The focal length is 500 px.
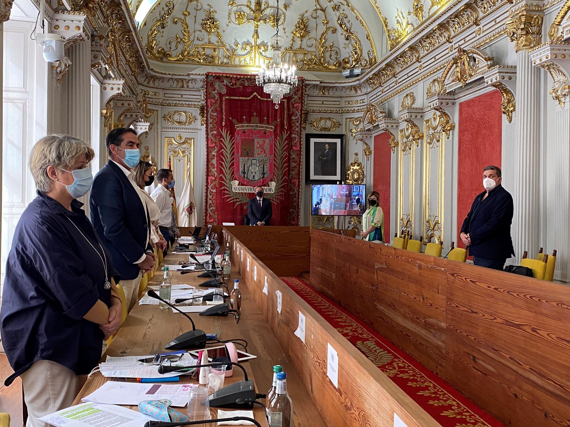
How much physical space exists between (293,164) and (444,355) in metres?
8.69

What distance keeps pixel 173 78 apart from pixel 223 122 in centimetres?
146

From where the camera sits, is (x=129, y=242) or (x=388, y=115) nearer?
(x=129, y=242)

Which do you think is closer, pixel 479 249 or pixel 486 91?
pixel 479 249

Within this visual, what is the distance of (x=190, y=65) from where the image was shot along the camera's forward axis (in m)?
11.2

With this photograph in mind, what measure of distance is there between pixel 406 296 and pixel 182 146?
867 centimetres

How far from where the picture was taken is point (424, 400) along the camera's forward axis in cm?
269

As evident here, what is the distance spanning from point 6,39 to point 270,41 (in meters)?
7.45

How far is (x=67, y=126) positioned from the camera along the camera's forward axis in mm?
5590

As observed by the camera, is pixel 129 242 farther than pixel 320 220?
No

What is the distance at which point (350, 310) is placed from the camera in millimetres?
5012

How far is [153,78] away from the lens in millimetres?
11039

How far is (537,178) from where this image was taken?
18.3ft

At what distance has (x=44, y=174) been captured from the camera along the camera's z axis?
6.24 ft

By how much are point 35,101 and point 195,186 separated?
6.55 meters

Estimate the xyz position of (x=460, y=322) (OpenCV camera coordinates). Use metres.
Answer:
(1.02, 0.63, 2.91)

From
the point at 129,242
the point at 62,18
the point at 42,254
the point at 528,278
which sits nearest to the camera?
the point at 42,254

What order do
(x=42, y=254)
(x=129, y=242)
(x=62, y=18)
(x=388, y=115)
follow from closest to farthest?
(x=42, y=254) → (x=129, y=242) → (x=62, y=18) → (x=388, y=115)

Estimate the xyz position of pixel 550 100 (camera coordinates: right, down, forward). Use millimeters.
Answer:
(2869, -1220, 5410)

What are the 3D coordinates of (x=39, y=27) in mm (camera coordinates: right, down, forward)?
(-2306, -1747, 4707)

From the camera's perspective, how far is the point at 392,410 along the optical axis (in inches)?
40.4

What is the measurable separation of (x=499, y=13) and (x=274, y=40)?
4963 mm

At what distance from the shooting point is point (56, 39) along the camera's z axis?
3889 mm
